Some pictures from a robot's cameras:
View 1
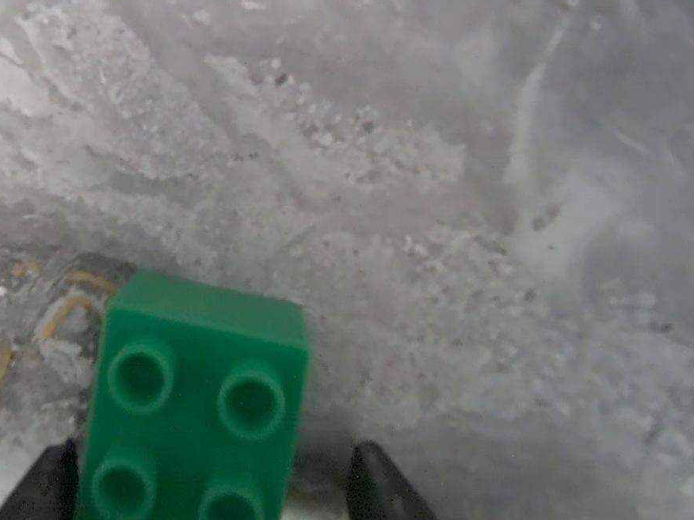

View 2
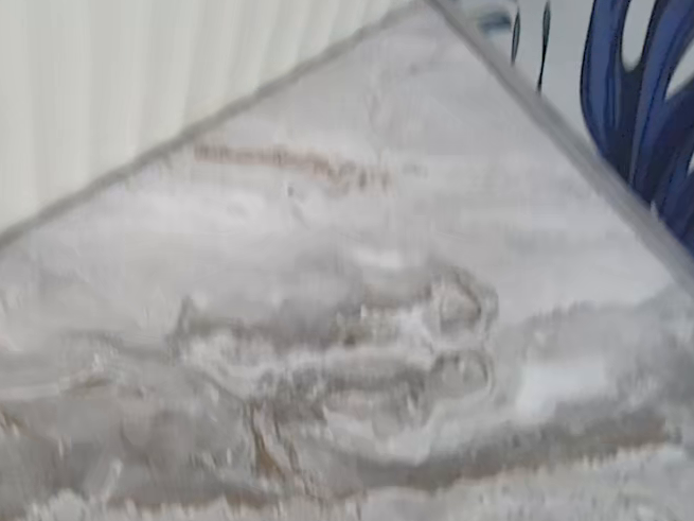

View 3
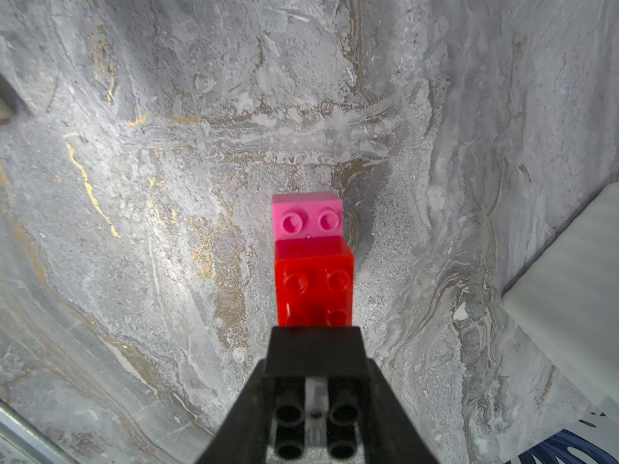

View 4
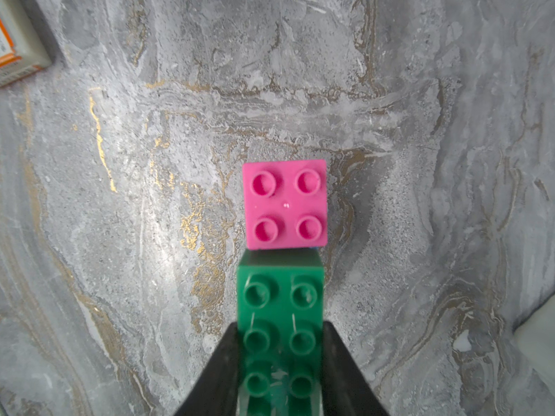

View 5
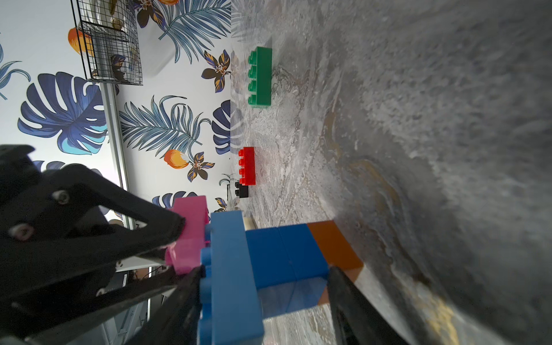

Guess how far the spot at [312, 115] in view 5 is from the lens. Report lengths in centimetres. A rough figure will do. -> 15
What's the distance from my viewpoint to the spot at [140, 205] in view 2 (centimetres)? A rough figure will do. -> 24
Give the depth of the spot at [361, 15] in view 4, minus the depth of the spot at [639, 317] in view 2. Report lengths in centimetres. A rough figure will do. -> -10
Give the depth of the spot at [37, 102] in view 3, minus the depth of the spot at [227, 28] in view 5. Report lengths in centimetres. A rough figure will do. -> -49
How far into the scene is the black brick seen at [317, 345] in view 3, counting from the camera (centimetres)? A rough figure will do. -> 9
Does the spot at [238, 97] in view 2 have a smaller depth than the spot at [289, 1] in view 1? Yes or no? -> No.
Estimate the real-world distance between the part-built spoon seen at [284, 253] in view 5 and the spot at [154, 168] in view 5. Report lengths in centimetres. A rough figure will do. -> 77
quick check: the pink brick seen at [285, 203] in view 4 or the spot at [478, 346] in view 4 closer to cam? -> pink brick seen at [285, 203] in view 4
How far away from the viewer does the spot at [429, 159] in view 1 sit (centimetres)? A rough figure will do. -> 10
